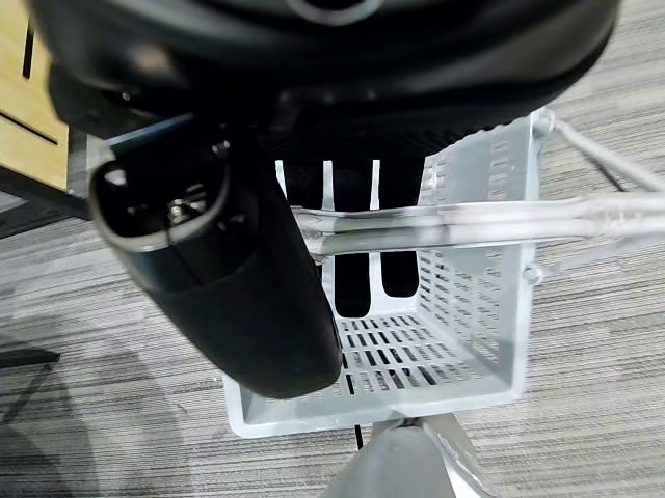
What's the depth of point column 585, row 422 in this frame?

Maybe 20.6 in.

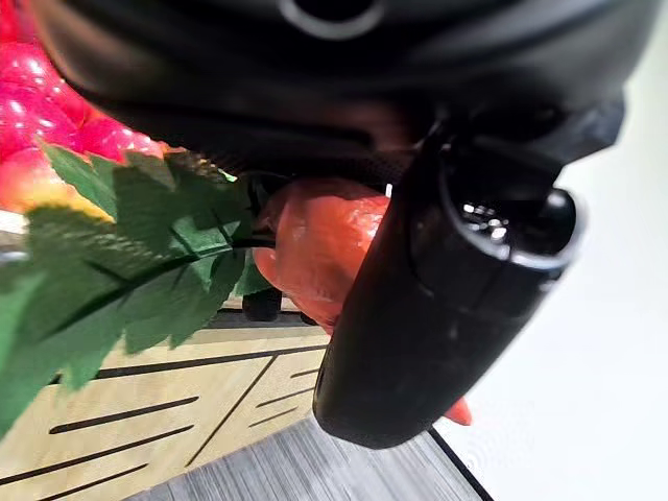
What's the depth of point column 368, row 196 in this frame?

Maybe 3.3 in.

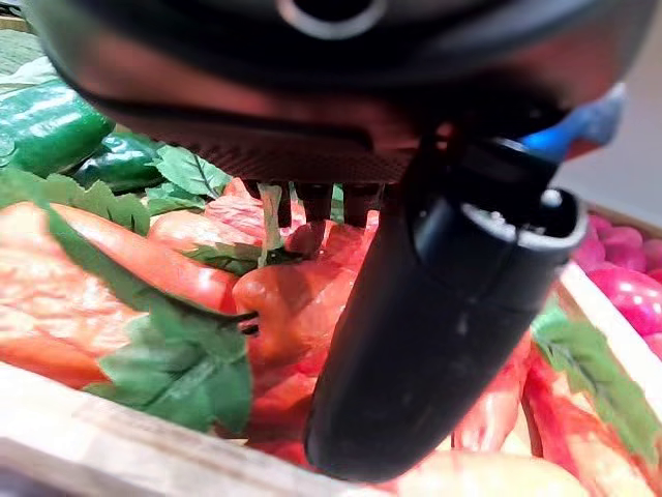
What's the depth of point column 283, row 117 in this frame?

Maybe 2.0 in.

